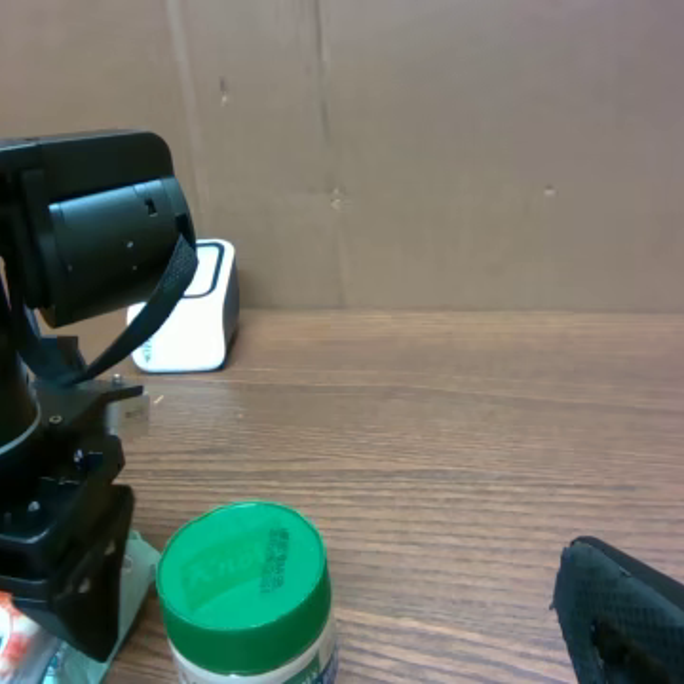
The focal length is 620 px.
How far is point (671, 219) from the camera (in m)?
0.516
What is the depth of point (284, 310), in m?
0.669
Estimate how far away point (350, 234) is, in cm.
61.6
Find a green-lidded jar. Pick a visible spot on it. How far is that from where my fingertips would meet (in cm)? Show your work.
Where the fingertips would meet: pixel (263, 565), depth ≈ 9.5 cm
Green-lidded jar: pixel (242, 576), depth ≈ 22.9 cm
Ahead = object depth - fingertip depth = 22.9 - 9.5 = 13.4 cm
Right of the fingertips ≈ -0.8 cm
Down from the fingertips ≈ 5.3 cm
Total distance = √(ahead² + right² + down²) = √(13.4² + (-0.8)² + 5.3²) = 14.4 cm
